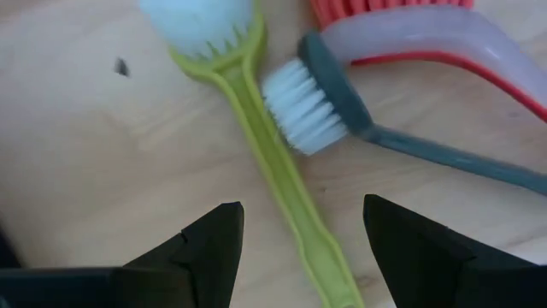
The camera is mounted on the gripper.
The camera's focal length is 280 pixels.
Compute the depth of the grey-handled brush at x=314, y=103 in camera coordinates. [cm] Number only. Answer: 9.7
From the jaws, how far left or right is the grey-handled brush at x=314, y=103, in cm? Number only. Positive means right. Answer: +0.3
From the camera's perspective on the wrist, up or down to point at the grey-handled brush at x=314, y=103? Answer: up
